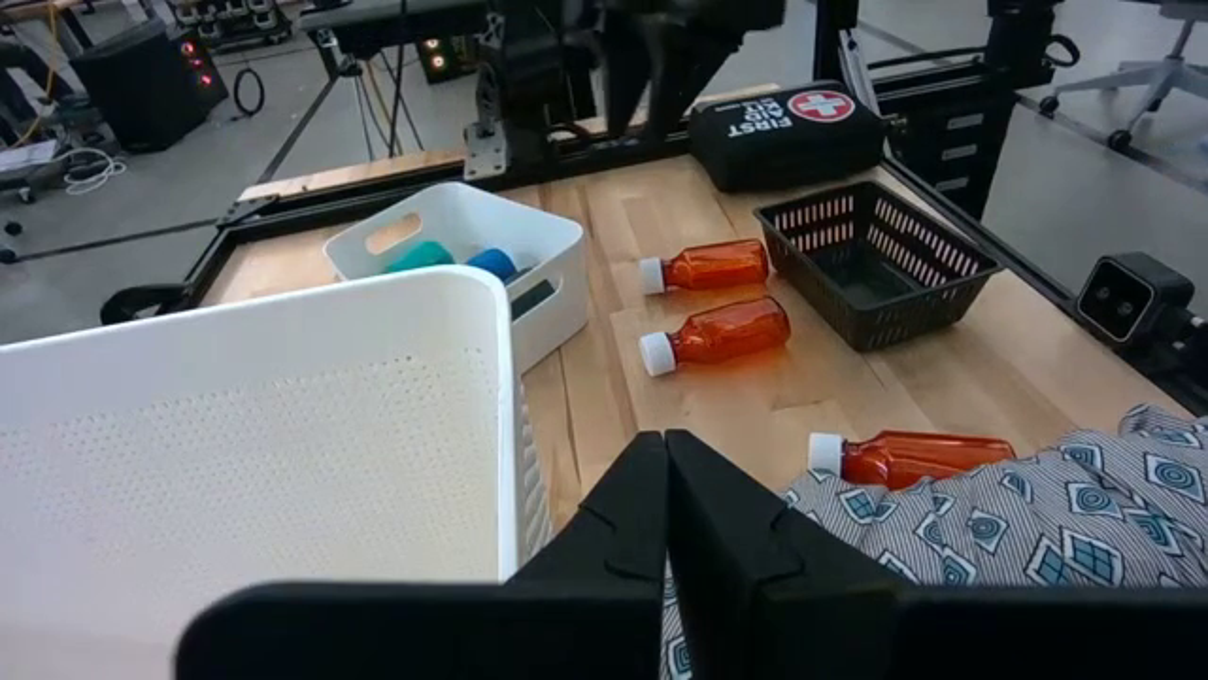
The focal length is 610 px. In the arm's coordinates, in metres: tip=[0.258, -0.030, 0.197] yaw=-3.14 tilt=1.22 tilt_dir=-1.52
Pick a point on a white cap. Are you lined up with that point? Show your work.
White cap: pixel (655, 346)
Where the gripper would land if lowered vertically: below the picture
Error right in the picture: about -0.006 m
Error up in the picture: about 0.259 m
Picture right, in the arm's axes = (cos(yaw), sin(yaw)) = (cos(-3.14), sin(-3.14)) = (-1.000, -0.002)
Picture up, in the arm's axes = (-sin(yaw), cos(yaw)) = (0.002, -1.000)
Move = error right * picture right + error up * picture up = -0.006 * (-1.000, -0.002) + 0.259 * (0.002, -1.000) = (0.007, -0.259) m
Target = tip + move = (0.258, -0.030) + (0.007, -0.259) = (0.265, -0.289) m
Distance to move = sqrt(0.007^2 + (-0.259)^2) = 0.259 m
Lined up (within 0.02 m)? 0.259 >= 0.02, so no
